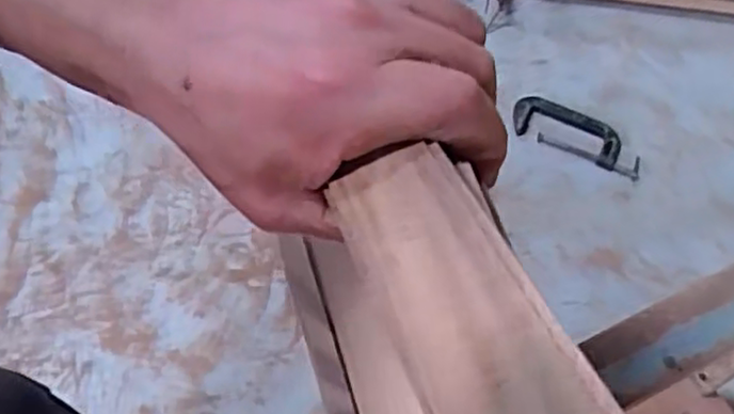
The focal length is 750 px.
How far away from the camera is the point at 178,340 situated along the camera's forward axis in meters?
1.30

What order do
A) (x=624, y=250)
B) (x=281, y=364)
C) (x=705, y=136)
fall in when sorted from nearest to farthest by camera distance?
1. (x=281, y=364)
2. (x=624, y=250)
3. (x=705, y=136)

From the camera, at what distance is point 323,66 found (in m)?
0.22

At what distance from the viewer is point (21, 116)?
1.47 meters

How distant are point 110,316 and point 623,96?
117.9cm

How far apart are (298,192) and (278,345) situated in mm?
1100

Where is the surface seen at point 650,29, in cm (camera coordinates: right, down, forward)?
(67.0, -42.0, 176.3)

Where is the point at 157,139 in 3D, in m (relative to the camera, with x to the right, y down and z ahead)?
(-0.413, -0.133, 1.468)

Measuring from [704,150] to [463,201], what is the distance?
1.66 metres

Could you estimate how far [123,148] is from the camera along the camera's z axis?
57.25 inches

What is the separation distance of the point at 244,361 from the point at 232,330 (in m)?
0.06

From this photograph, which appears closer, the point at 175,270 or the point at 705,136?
the point at 175,270

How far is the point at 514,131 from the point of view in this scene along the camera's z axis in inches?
62.74

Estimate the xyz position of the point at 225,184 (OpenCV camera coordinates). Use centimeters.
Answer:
(-4.7, -0.8, 24.7)

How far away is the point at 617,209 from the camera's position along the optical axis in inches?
60.15

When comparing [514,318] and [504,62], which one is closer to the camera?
[514,318]

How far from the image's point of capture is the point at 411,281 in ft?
0.64

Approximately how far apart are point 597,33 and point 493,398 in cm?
172.9

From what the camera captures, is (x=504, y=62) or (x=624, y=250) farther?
(x=504, y=62)

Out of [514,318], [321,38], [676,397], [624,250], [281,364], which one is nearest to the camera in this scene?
[514,318]

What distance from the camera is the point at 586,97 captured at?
5.481 ft

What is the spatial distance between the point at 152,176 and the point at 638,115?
104.5 centimetres

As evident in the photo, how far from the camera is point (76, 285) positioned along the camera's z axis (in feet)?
4.39
